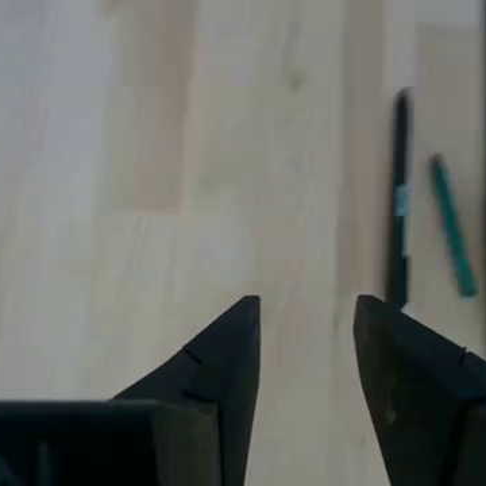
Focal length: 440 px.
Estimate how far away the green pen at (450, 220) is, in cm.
27.2
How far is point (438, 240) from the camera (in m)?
0.27
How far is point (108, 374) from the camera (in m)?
0.24
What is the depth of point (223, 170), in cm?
26.1
